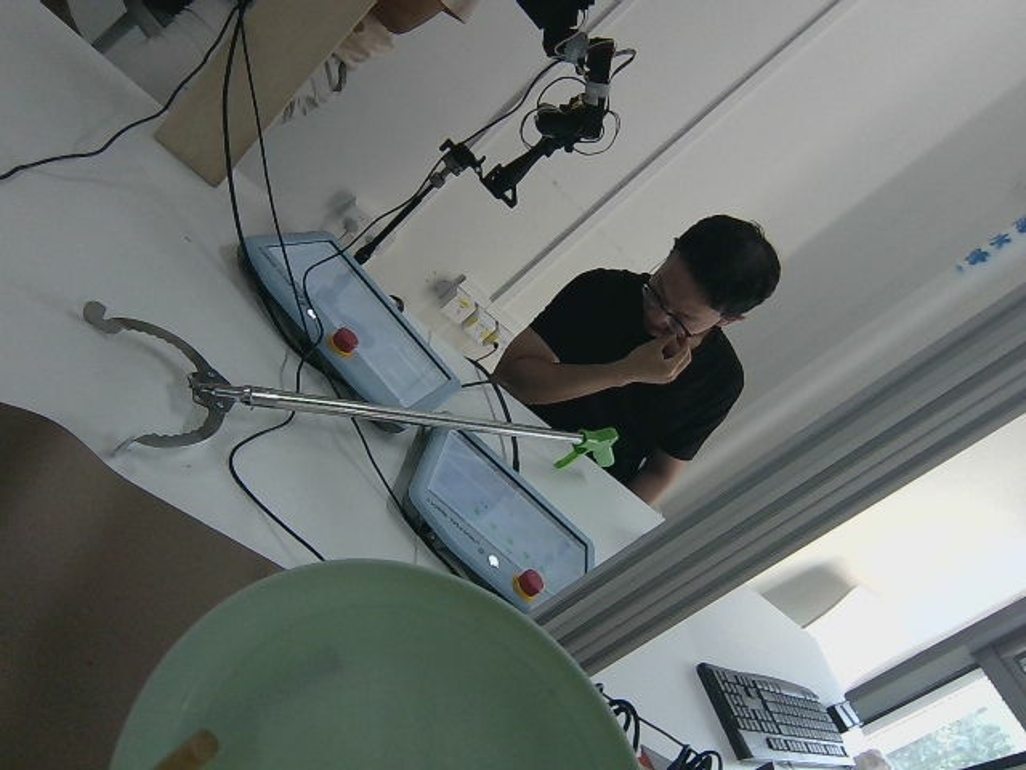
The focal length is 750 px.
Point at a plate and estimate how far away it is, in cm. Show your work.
Position in the image: (337, 664)
Opposite edges: (159, 664), (576, 664)
Size in pixels = 576 - 159 = 417 px
True size ≈ 13.6 cm
Depth = focal length · true size / size in pixels = 750 · 13.6 / 417 = 24.5 cm
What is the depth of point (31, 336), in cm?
59.9
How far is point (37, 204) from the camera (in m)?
0.699
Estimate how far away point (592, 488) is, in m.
1.299
